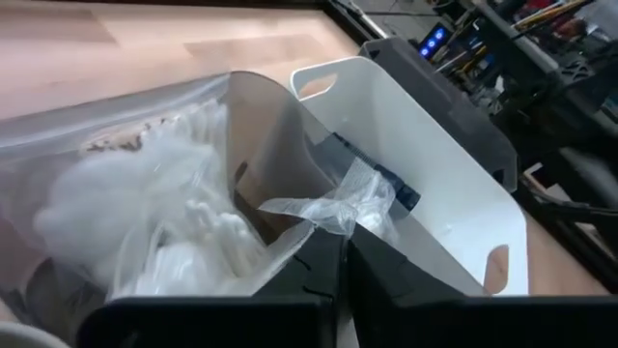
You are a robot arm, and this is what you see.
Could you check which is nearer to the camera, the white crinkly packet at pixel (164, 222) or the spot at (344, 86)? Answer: Looks like the white crinkly packet at pixel (164, 222).
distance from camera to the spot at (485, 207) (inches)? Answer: The camera is 10.8 in from the spot at (485, 207).
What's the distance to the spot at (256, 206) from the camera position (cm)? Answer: Depth: 21.1 cm.
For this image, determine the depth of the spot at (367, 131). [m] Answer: Maybe 0.306 m.
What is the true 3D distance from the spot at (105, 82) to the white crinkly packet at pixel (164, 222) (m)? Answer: My estimate is 0.151 m.
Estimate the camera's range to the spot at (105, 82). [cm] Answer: Looks like 21.4 cm.
